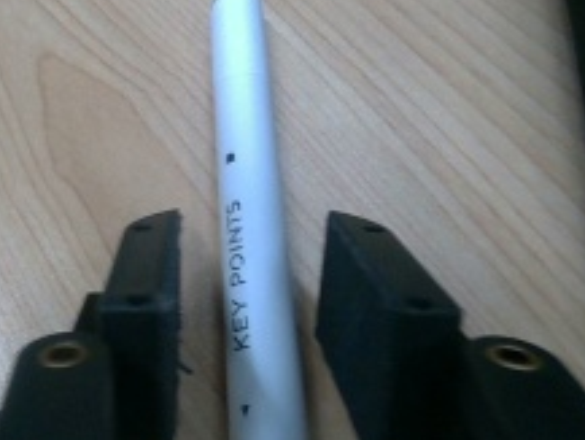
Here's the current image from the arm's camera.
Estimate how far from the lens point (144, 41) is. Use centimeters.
~13.9 centimeters
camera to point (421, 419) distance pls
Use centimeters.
~7.6 centimeters
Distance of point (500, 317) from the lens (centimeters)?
~11.9 centimeters
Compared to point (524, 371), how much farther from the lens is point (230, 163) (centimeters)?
~4.6 centimeters
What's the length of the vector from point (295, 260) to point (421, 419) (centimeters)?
~4.8 centimeters
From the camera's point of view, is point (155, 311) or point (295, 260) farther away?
point (295, 260)
